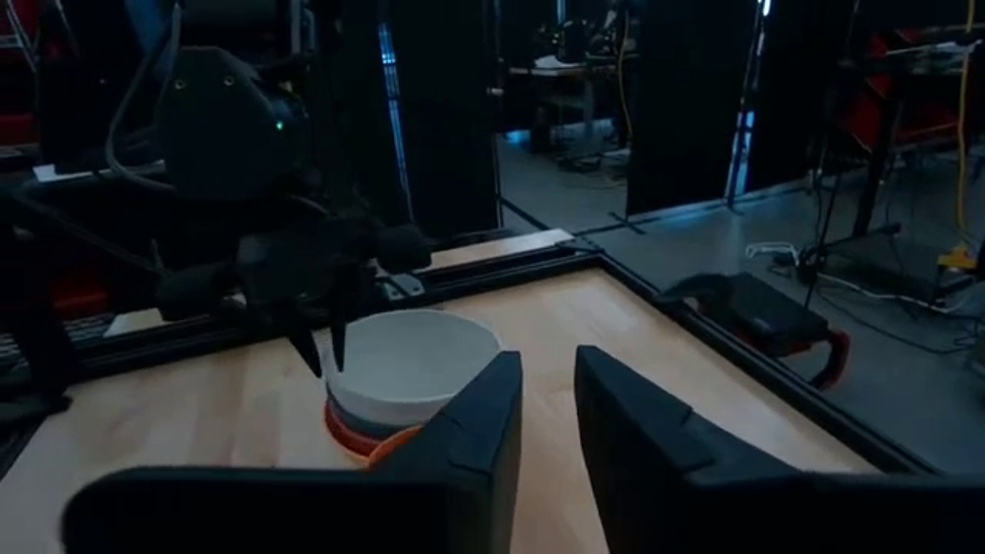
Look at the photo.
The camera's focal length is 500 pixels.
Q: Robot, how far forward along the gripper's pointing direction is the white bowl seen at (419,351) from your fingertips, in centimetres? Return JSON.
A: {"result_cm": 31.4}
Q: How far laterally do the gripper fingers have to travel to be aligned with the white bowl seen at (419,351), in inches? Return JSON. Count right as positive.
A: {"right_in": -3.3}
